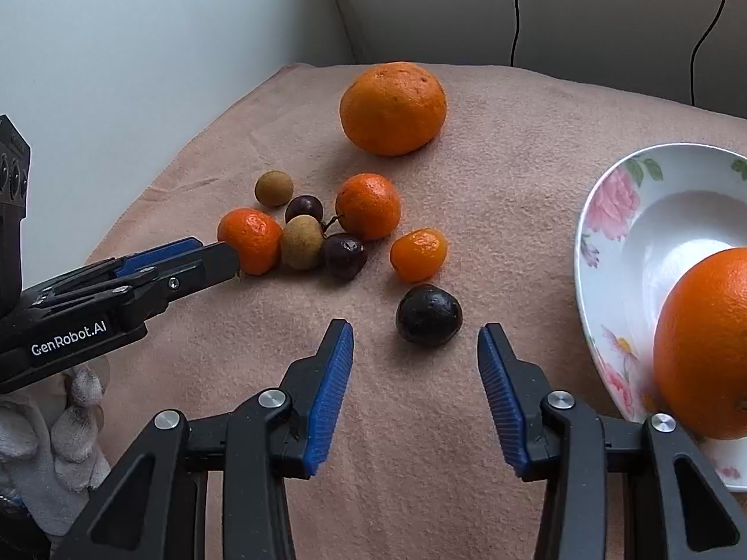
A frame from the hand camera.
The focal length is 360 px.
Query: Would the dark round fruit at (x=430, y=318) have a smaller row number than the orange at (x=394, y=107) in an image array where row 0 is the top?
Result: No
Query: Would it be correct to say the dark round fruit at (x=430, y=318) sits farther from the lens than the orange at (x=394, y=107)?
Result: No
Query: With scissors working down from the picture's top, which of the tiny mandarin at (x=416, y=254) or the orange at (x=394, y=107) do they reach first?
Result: The orange
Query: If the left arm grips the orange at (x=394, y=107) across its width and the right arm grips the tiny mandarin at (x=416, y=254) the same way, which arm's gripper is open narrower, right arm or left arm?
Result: Right arm
